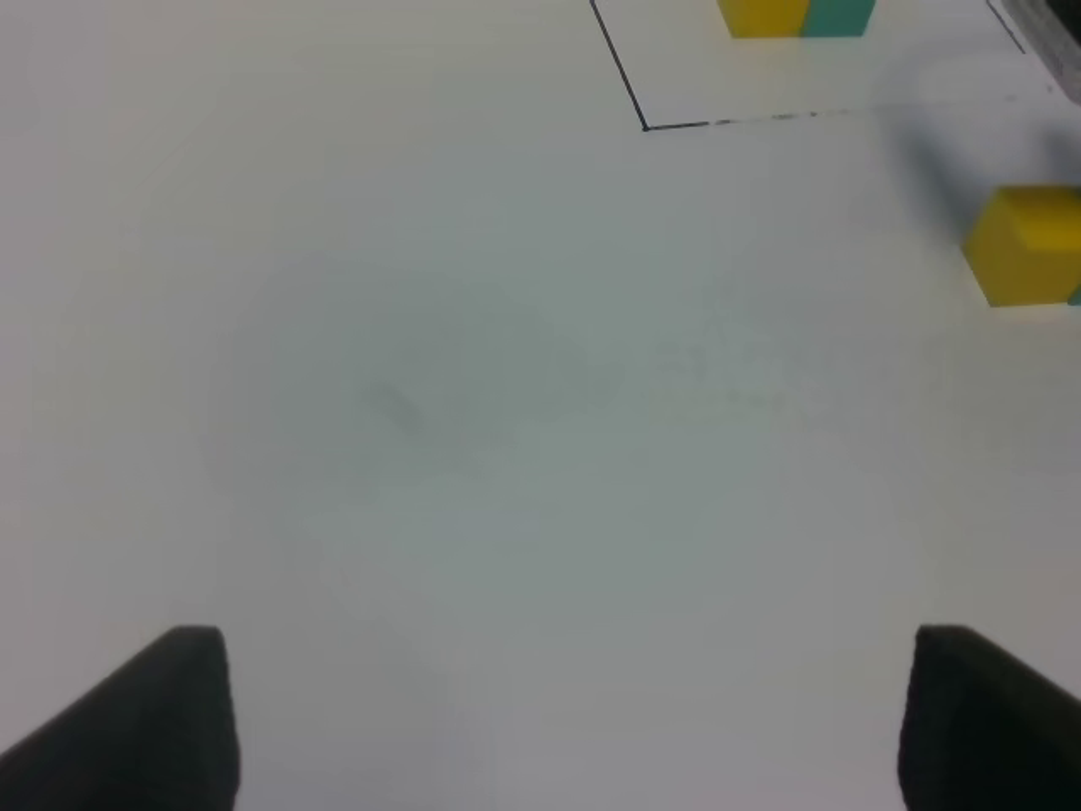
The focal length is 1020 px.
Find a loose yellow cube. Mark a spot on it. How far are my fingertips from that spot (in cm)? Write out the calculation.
Where the fingertips would meet: pixel (577, 662), depth: about 12.4 cm
Loose yellow cube: pixel (1027, 245), depth: about 43.6 cm
Ahead = object depth - fingertip depth = 43.6 - 12.4 = 31.2 cm
Right of the fingertips: about 19.8 cm
Down from the fingertips: about -10.1 cm
Straight-line distance = sqrt(ahead^2 + right^2 + down^2) = sqrt(31.2^2 + 19.8^2 + (-10.1)^2) = 38.3 cm
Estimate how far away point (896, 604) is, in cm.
37.6
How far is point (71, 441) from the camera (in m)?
0.381
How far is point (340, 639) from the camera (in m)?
0.347
